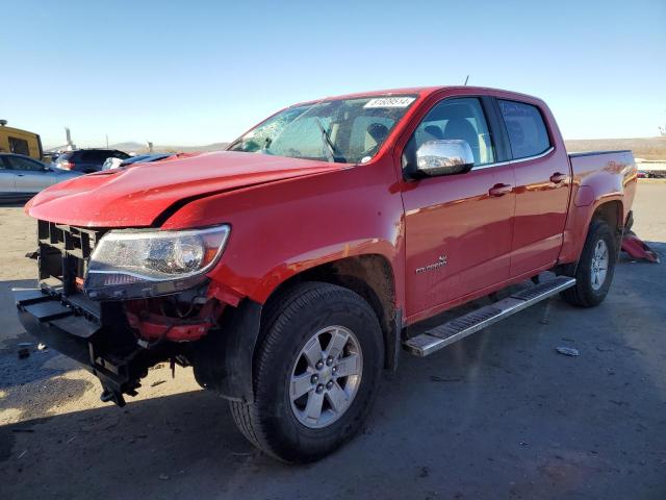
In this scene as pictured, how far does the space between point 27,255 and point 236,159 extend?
1506mm

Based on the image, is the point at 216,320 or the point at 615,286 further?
the point at 615,286

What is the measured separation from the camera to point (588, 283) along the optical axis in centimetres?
519

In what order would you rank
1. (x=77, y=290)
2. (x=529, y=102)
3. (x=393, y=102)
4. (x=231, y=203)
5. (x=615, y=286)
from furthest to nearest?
(x=615, y=286) → (x=529, y=102) → (x=393, y=102) → (x=77, y=290) → (x=231, y=203)

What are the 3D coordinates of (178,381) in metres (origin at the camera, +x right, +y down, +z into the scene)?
(-1.11, 0.94, 3.75)

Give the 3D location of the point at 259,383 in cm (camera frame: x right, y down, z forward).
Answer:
(-34, 63, 246)

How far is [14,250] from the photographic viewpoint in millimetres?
7863

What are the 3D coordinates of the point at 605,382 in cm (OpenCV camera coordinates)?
(193, 94, 372)

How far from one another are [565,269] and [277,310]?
3.54 meters

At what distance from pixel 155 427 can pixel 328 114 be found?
2386 mm

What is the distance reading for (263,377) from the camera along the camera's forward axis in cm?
246

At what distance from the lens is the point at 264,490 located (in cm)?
256

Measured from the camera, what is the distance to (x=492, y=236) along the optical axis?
371 centimetres

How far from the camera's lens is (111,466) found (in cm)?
277

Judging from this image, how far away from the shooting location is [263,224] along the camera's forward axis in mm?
2389

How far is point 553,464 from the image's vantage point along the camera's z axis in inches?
108

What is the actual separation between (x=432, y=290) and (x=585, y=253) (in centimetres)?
259

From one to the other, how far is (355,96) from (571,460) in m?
2.74

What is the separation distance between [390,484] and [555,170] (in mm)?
3027

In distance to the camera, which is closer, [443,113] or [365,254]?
[365,254]

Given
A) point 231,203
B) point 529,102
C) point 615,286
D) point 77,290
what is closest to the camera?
point 231,203

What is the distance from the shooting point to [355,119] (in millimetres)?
3529

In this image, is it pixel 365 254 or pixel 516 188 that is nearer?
pixel 365 254
